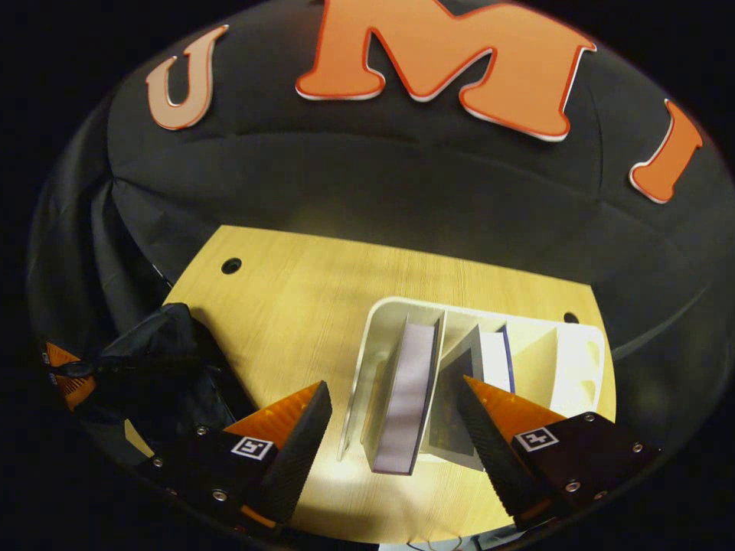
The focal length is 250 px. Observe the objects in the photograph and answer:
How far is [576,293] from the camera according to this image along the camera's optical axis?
0.518m

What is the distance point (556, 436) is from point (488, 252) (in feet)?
1.744

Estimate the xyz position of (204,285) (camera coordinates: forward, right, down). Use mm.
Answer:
(516, -405, 25)

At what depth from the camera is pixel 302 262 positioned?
56.7 centimetres

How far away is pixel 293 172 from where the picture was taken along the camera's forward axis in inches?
16.66

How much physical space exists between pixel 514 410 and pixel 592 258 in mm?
584

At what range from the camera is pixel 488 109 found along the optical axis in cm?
22.4

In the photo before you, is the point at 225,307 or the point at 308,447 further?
the point at 225,307

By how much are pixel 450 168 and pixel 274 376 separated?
0.499m

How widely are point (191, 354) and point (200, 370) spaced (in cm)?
3.2

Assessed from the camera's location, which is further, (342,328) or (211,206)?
(211,206)

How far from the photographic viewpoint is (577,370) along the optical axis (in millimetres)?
230

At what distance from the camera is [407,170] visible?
1.224 feet

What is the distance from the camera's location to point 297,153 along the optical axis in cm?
37.7

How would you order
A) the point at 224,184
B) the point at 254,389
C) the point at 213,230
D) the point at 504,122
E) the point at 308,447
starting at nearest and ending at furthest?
the point at 308,447 → the point at 504,122 → the point at 254,389 → the point at 224,184 → the point at 213,230

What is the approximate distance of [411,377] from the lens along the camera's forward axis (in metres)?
0.183

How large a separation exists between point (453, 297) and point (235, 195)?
1.899 ft

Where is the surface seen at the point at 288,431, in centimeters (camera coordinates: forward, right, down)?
(8.8, -3.8, 8.1)

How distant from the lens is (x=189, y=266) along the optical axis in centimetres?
55.5

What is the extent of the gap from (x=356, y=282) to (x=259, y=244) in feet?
0.967

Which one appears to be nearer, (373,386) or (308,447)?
(308,447)

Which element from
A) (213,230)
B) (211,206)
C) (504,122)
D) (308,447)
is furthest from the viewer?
(213,230)

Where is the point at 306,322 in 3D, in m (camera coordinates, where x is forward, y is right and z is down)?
(0.463, -0.119, 0.103)
